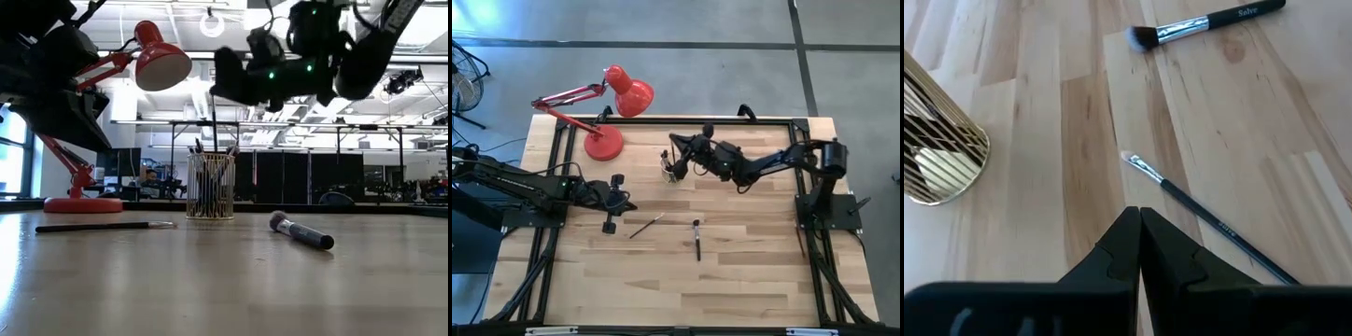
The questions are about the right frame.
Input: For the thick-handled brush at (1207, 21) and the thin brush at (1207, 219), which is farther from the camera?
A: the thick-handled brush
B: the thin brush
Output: A
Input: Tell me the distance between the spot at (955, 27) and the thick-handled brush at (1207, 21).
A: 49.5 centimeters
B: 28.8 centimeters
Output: B
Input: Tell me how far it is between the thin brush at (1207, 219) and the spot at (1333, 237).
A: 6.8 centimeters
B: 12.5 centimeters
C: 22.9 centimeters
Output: A
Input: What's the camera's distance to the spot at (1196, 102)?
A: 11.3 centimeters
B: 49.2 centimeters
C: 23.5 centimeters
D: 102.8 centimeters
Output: C
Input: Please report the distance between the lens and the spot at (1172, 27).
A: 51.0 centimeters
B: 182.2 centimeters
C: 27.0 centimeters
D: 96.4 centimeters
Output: C
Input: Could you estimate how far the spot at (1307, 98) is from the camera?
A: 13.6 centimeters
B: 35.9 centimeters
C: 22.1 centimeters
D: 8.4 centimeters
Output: C
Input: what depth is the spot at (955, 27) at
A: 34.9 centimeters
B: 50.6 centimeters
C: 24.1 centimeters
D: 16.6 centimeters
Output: A
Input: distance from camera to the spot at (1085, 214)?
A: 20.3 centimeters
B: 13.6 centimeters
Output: A
